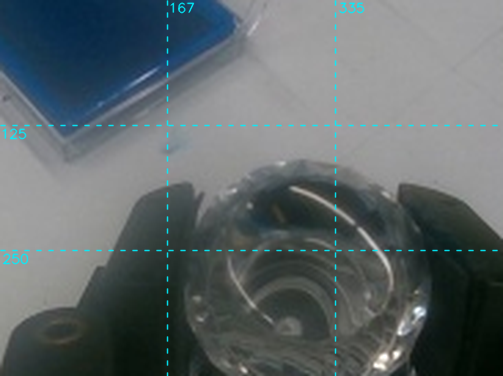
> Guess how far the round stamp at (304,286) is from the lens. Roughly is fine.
90 millimetres
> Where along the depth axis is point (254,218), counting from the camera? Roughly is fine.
92 millimetres
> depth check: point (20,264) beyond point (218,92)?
No
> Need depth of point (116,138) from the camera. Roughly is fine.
223 millimetres
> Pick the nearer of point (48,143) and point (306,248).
Point (306,248)
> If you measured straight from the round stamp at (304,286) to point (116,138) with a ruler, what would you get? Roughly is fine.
149 millimetres
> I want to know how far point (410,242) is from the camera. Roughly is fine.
88 millimetres
